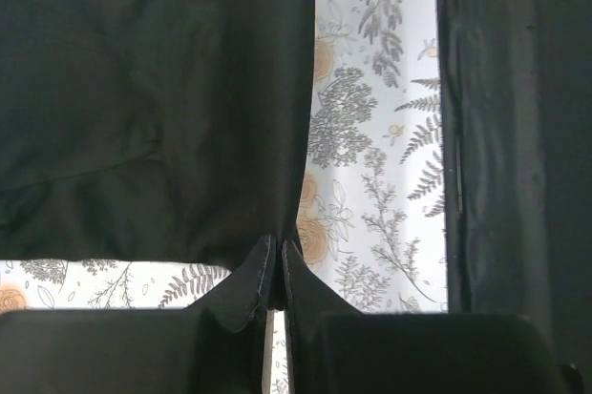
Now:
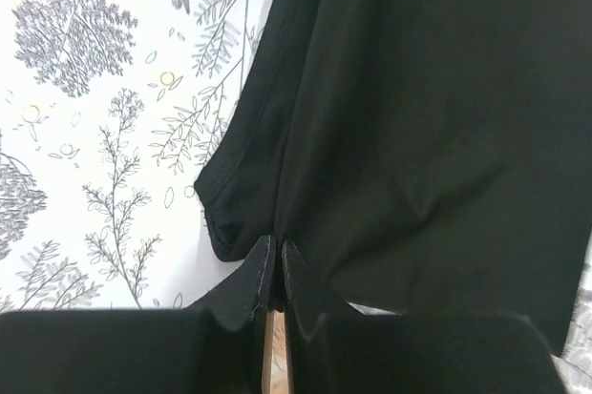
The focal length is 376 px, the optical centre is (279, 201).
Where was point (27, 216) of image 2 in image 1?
out of view
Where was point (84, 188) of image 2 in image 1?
out of view
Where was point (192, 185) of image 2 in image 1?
out of view
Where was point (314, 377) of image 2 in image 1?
on the gripper
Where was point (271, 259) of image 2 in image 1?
on the gripper
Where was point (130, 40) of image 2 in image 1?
out of view
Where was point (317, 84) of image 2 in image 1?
out of view
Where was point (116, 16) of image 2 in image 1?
out of view
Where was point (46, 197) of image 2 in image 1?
out of view
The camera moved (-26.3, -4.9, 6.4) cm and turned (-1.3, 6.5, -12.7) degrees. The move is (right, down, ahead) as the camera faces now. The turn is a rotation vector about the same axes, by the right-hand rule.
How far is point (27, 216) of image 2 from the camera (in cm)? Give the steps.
Same point in image 1: out of view, so can't triangulate
Estimated depth ≈ 19.1 cm
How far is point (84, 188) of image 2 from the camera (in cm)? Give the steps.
Same point in image 1: out of view, so can't triangulate
Estimated depth ≈ 19.5 cm
